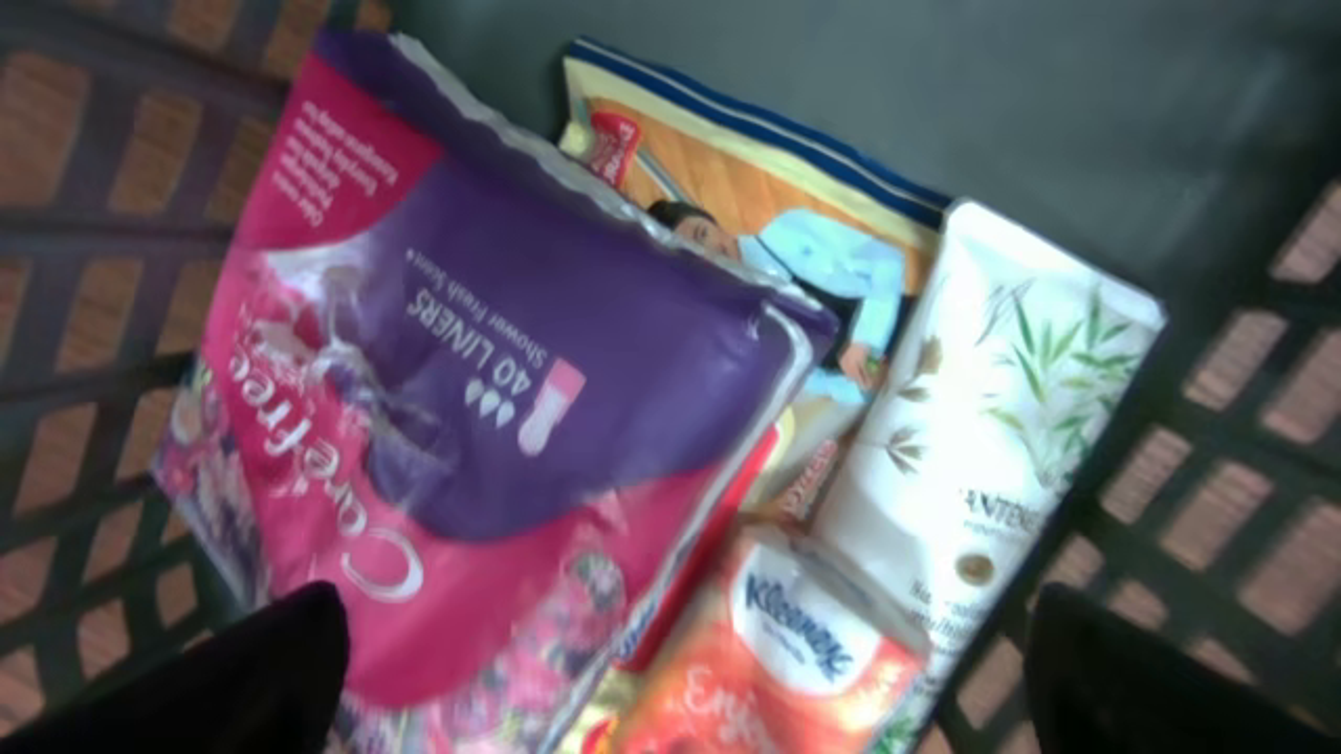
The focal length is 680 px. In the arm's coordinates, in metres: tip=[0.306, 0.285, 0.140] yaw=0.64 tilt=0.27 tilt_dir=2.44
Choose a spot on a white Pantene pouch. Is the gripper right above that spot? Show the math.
White Pantene pouch: at (1031, 331)
Spot straight below the gripper: (675, 553)
Gap right in the image ≈ 0.091 m
Gap up in the image ≈ 0.029 m
Image right, in the arm's axes = (cos(yaw), sin(yaw)) = (cos(0.64), sin(0.64)) = (0.802, 0.597)
Image up, in the arm's axes = (-sin(yaw), cos(yaw)) = (-0.597, 0.802)
Move = gap right × image right + gap up × image up = 0.091 × (0.802, 0.597) + 0.029 × (-0.597, 0.802) = (0.056, 0.078) m
Target = tip + move = (0.306, 0.285) + (0.056, 0.078) = (0.362, 0.363) m
Distance to move = √(0.056² + 0.078²) = 0.096 m
Lined up (within 0.02 m)? 0.096 ≥ 0.02, so no
